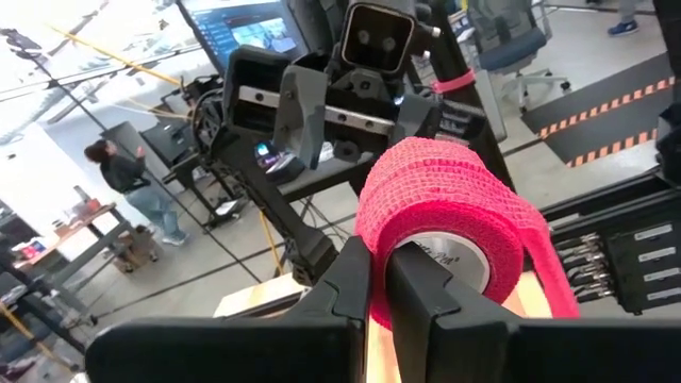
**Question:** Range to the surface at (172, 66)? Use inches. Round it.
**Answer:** Along the camera's viewing axis, the surface at (172, 66) is 180 in out.

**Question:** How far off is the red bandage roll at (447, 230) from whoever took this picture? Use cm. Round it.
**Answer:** Measured from the camera, the red bandage roll at (447, 230) is 9 cm away.

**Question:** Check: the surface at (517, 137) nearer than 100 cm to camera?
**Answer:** No

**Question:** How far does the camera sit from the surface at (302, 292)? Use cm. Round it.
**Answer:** The depth of the surface at (302, 292) is 77 cm.

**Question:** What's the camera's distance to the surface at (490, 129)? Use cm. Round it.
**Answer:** In this image, the depth of the surface at (490, 129) is roughly 48 cm.

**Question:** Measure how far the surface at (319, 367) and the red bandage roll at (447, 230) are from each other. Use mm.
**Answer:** Straight-line distance, the surface at (319, 367) to the red bandage roll at (447, 230): 60 mm.

